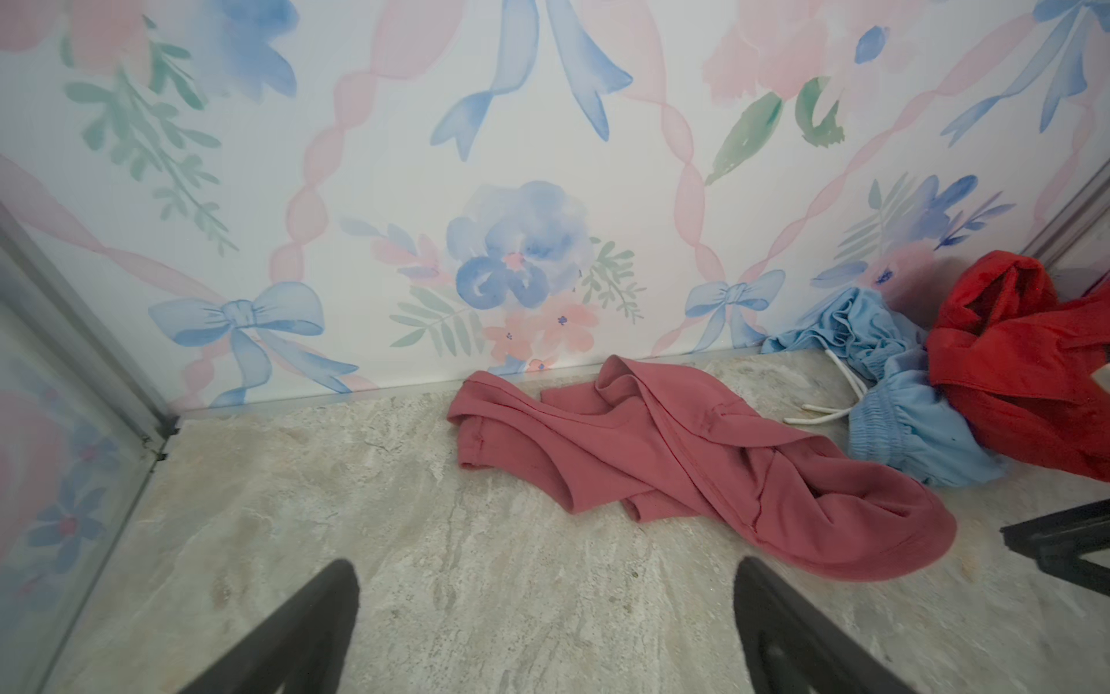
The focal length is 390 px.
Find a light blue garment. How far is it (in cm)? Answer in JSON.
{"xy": [865, 333], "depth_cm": 55.7}
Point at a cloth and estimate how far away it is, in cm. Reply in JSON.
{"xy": [653, 439], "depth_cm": 41.0}
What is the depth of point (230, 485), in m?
0.357
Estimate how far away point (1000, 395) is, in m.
0.404
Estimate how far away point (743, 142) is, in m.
0.391
